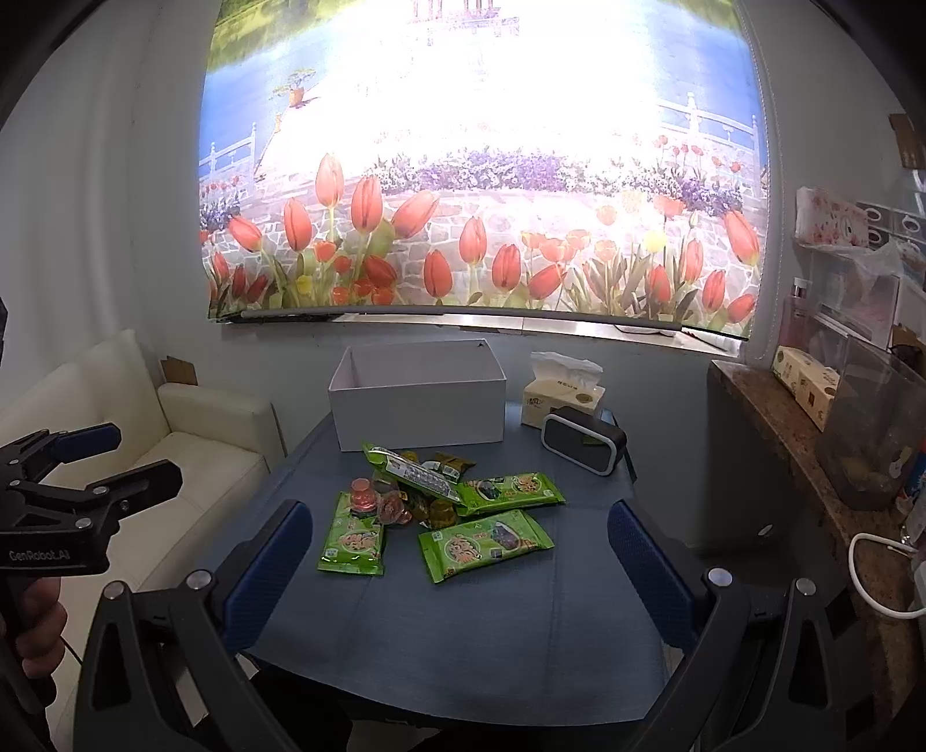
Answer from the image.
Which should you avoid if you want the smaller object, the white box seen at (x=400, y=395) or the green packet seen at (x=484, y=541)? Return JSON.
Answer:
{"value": "the white box"}
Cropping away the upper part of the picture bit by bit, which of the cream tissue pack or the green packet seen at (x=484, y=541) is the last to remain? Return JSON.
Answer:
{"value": "the green packet"}
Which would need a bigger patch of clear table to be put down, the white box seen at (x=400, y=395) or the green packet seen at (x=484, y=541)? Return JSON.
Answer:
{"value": "the white box"}
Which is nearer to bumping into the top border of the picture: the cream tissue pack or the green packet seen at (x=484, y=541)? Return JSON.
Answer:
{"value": "the cream tissue pack"}
